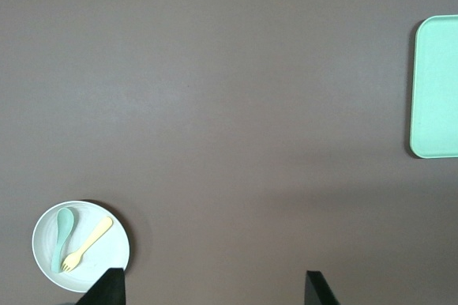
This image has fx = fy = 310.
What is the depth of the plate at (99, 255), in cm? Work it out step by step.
Actual span: about 18.9 cm
Edges: (39, 266), (118, 221)
Span in pixels = sqrt((118 - 39)^2 + (266 - 221)^2) = 91 px
Depth = focal length * actual span / span in pixels = 310 * 18.9 / 91 = 64.4 cm
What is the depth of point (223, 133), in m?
0.602
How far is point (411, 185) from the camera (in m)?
0.619
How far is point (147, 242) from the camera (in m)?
0.643
